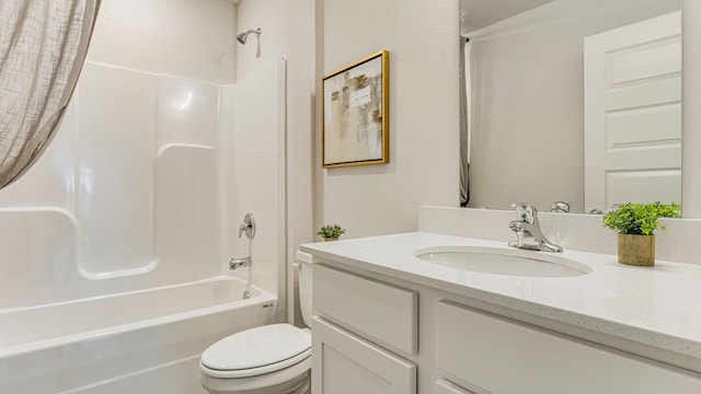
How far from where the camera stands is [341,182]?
1.79 metres

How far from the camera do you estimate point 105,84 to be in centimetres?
209

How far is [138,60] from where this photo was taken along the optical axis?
2275 mm

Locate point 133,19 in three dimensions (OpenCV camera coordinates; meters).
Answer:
(-1.40, -1.15, 2.25)

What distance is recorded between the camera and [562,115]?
1.03m

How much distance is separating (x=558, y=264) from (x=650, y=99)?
0.46 m

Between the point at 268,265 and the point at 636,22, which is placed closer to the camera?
the point at 636,22

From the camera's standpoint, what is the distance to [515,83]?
115 cm

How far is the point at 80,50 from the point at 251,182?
4.46 feet

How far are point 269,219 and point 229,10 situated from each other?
173 cm

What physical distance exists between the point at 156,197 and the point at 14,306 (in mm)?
880

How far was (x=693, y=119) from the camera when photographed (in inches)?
31.8

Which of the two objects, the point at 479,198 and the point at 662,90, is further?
the point at 479,198

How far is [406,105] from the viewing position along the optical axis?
1.44 m

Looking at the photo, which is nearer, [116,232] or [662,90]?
[662,90]

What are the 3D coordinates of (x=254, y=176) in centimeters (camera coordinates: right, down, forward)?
(-59, -12, 214)

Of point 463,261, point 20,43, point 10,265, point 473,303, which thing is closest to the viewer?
point 473,303

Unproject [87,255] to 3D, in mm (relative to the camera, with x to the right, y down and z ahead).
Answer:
(-1544, 344, 2053)

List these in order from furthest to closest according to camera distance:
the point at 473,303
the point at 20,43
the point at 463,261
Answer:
the point at 463,261 → the point at 20,43 → the point at 473,303

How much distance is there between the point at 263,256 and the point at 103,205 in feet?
3.37

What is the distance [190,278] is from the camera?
93.1 inches

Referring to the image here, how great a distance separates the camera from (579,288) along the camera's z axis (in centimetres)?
60

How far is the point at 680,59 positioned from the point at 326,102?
4.52 feet
